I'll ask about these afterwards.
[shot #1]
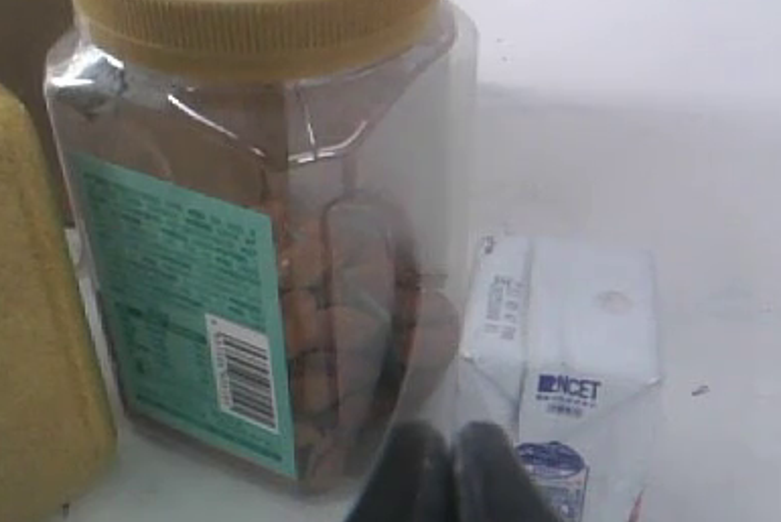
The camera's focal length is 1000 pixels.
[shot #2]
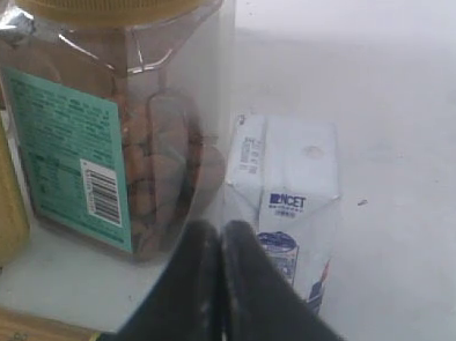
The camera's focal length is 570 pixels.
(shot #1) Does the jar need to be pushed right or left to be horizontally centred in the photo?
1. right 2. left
1

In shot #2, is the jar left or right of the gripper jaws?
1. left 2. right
1

